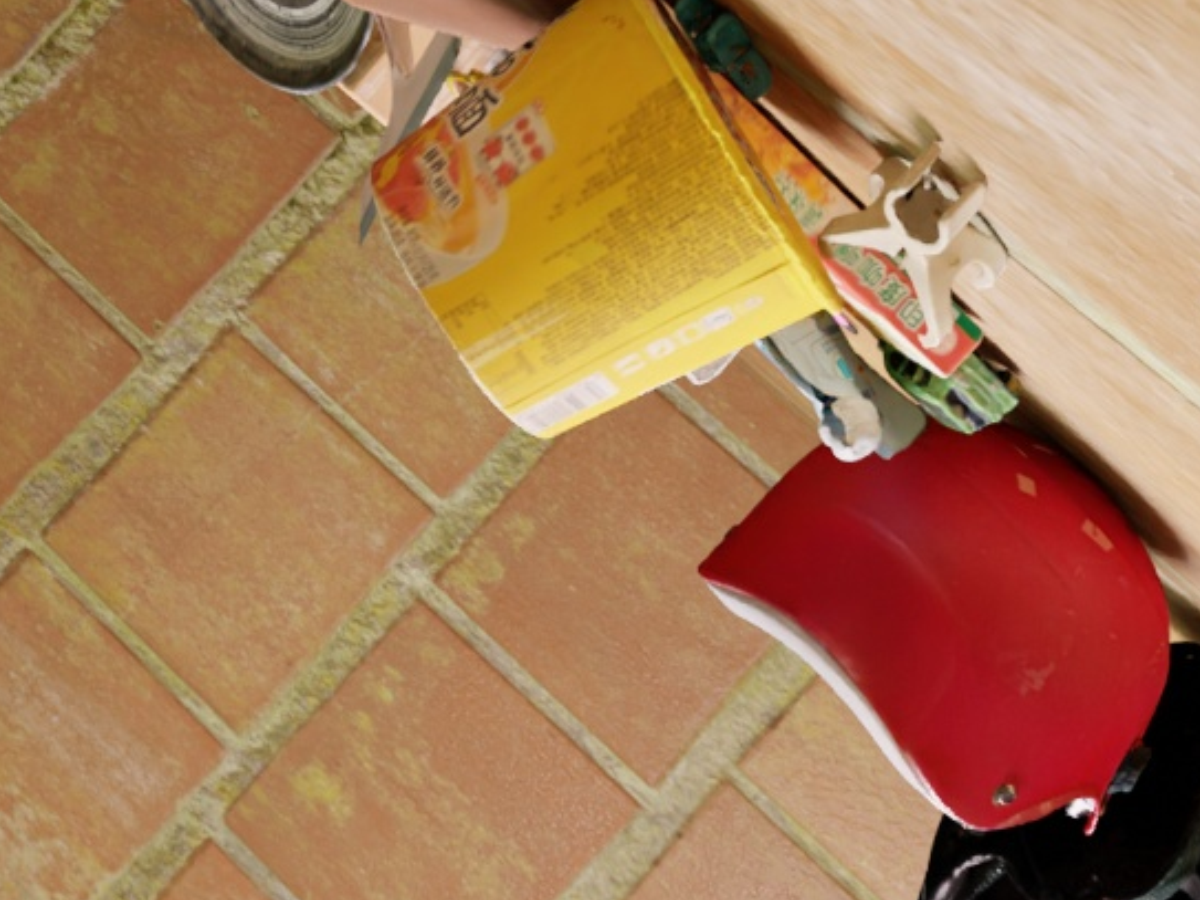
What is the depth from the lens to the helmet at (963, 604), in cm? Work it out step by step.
Opposite edges: (781, 476), (1111, 788)
Actual size across the line of sight ≈ 21.2 cm
Size in the image = sqrt((1111 - 781)^2 + (788 - 476)^2) = 454 px
Focal length ≈ 2030 px
Distance = focal length * actual size / size in the image = 2030 * 21.2 / 454 = 94.8 cm
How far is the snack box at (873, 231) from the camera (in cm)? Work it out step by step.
Opposite edges: (704, 68), (952, 372)
Actual size across the line of sight ≈ 15.3 cm
Size in the image = sqrt((952 - 704)^2 + (372 - 68)^2) = 392 px
Distance = focal length * actual size / size in the image = 2030 * 15.3 / 392 = 79.2 cm
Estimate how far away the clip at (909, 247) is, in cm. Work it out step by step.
Opposite edges: (984, 173), (859, 312)
Actual size across the line of sight ≈ 5.6 cm
Size in the image = sqrt((984 - 859)^2 + (312 - 173)^2) = 187 px
Distance = focal length * actual size / size in the image = 2030 * 5.6 / 187 = 60.8 cm
